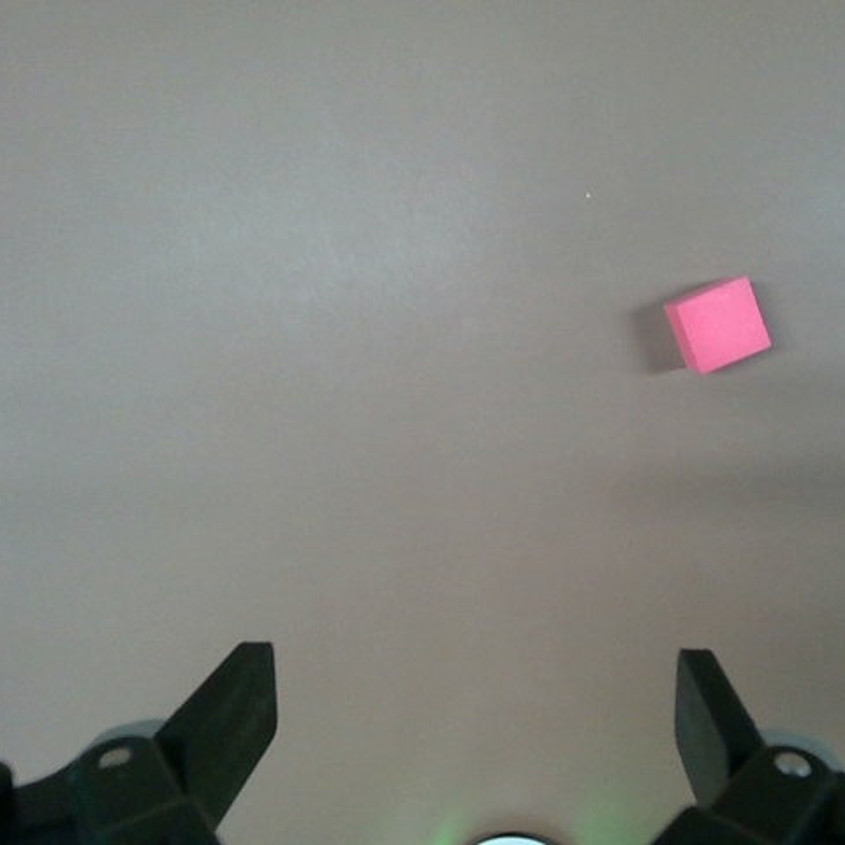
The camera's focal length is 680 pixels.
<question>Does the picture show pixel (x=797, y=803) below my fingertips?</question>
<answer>Yes.</answer>
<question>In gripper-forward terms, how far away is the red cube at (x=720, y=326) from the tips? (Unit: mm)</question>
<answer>Ignoring sideways offset, the red cube at (x=720, y=326) is ahead of the fingertips along the gripper's axis by 382 millimeters.</answer>
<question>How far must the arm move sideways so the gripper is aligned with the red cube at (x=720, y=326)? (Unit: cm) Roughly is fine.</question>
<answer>Relative to the jaws, the side-to-side position of the red cube at (x=720, y=326) is 17 centimeters right.</answer>
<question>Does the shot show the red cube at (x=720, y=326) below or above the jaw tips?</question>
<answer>The red cube at (x=720, y=326) appears above the jaw tips in the shot.</answer>
